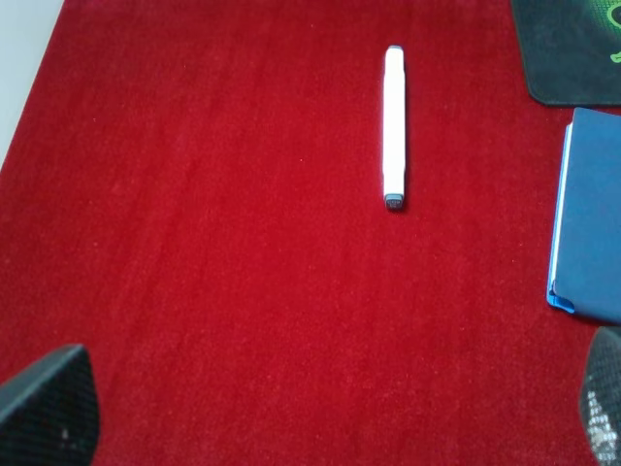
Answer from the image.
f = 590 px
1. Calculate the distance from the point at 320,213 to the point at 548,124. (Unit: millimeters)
I get 178 millimeters.
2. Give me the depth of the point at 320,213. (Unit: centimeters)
Roughly 40.9 centimeters.
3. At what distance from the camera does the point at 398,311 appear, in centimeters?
The point at 398,311 sits about 37.3 centimeters away.
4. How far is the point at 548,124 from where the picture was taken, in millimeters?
Close to 430 millimeters.
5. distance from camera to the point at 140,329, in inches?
About 14.8 inches from the camera.
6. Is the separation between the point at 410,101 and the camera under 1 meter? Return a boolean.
true
